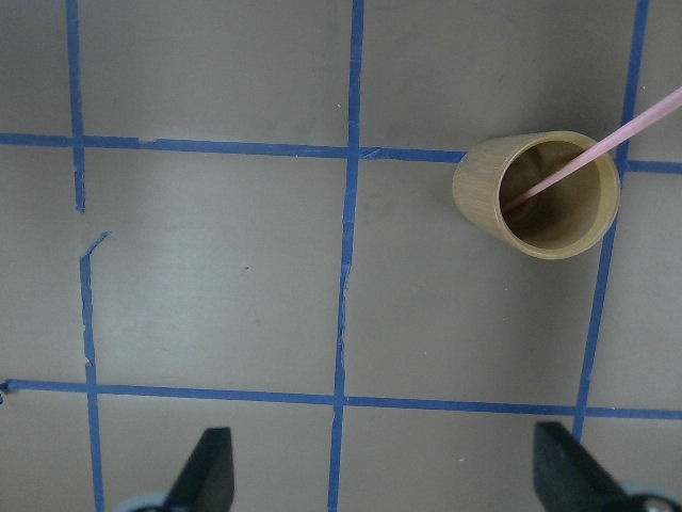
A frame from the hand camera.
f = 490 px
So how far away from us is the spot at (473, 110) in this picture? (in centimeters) Its depth is about 43.0 centimeters.
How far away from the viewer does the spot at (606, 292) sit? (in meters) Looks like 0.463 meters.
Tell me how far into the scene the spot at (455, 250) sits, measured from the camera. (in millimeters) 456 millimeters or so.
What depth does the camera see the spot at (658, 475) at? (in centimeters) Approximately 50.2 centimeters.
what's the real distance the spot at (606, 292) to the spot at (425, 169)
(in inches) About 8.2 inches apart.
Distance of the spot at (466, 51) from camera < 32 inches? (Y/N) Y
